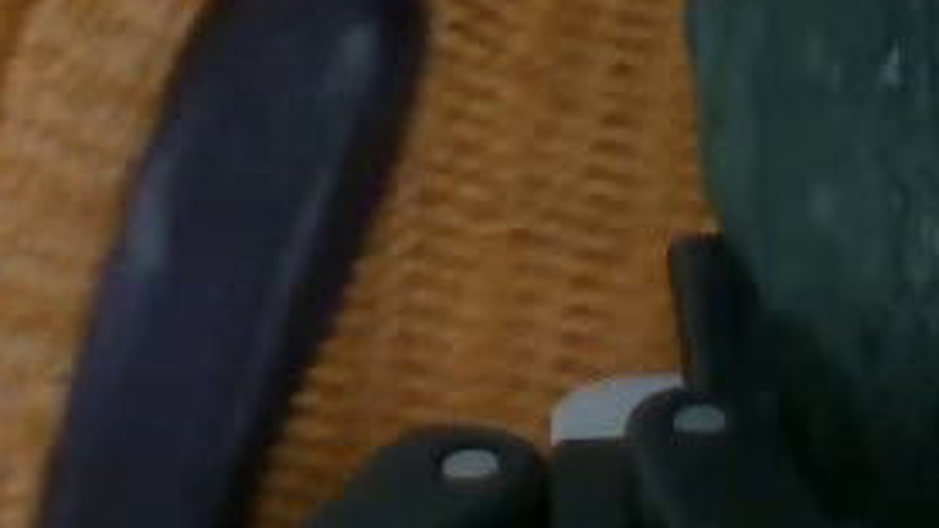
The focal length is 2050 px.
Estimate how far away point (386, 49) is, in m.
0.357
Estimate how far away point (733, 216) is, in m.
0.172
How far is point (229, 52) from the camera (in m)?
0.355
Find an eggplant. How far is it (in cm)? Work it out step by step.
Location: (205, 294)
Endpoints: (94, 302), (300, 383)
Span in pixels = √((300 − 94)² + (383 − 302)²) = 221 px
True span ≈ 3.8 cm
Distance from the camera = focal length × true span / span in pixels = 2050 × 3.8 / 221 = 35.2 cm
